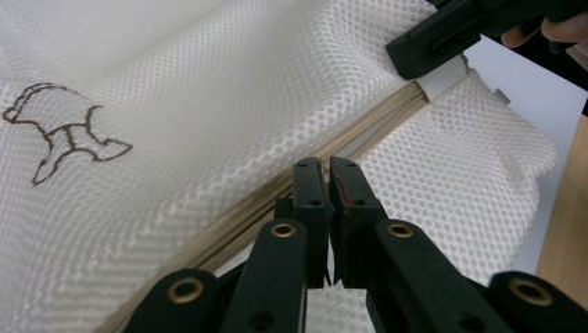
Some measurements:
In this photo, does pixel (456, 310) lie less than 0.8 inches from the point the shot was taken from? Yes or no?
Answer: No.
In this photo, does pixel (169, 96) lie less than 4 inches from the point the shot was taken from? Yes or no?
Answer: No.
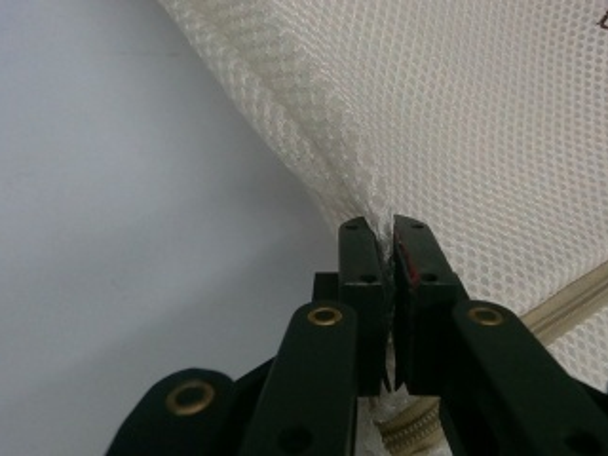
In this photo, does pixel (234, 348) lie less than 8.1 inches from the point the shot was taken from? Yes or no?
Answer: Yes.
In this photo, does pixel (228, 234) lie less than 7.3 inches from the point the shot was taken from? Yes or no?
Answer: Yes.
